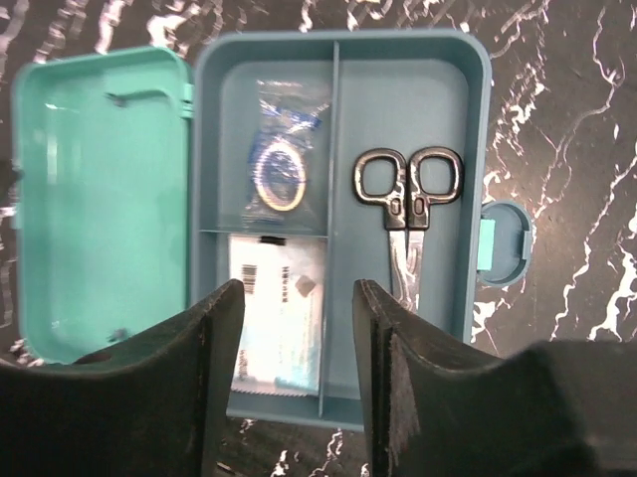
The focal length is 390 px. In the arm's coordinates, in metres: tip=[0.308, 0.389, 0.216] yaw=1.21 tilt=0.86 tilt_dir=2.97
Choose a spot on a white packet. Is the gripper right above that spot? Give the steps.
White packet: at (279, 318)
Where the gripper would land: (329, 265)
Error right in the picture ≈ -0.031 m
Error up in the picture ≈ -0.033 m
Picture right, in the arm's axes = (cos(yaw), sin(yaw)) = (cos(1.21), sin(1.21)) = (0.353, 0.936)
Picture up, in the arm's axes = (-sin(yaw), cos(yaw)) = (-0.936, 0.353)
Move = error right * picture right + error up * picture up = -0.031 * (0.353, 0.936) + (-0.033) * (-0.936, 0.353) = (0.020, -0.041) m
Goal = tip + move = (0.308, 0.389) + (0.020, -0.041) = (0.328, 0.348) m
Distance to move = sqrt(0.020^2 + (-0.041)^2) = 0.046 m
Lined up (within 0.02 m)? 0.046 >= 0.02, so no
